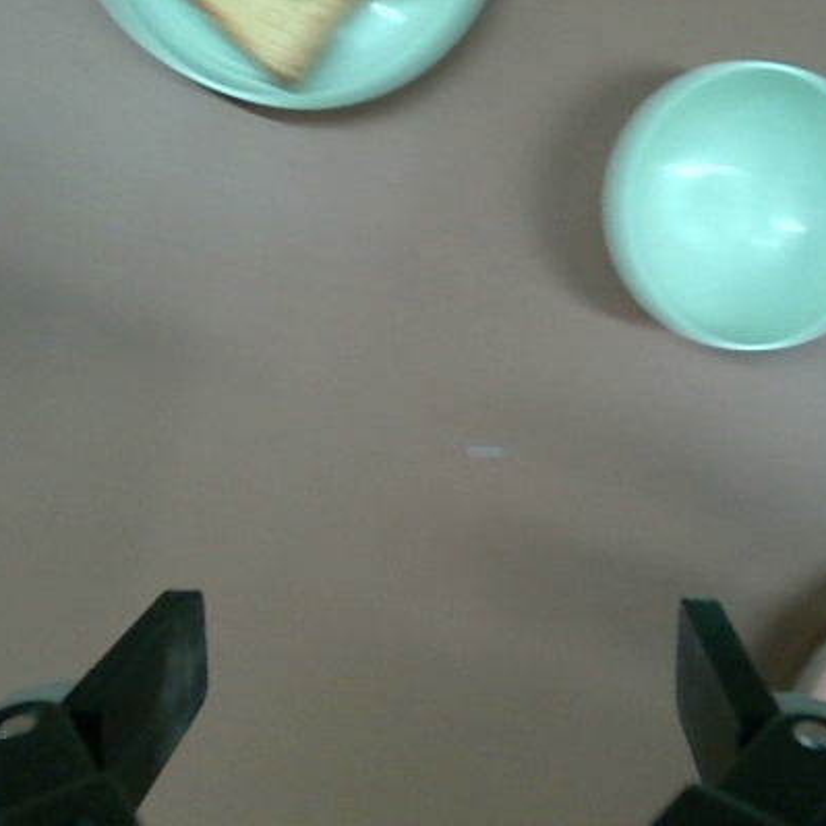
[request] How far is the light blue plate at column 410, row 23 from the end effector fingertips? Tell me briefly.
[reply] It measures 322 mm.
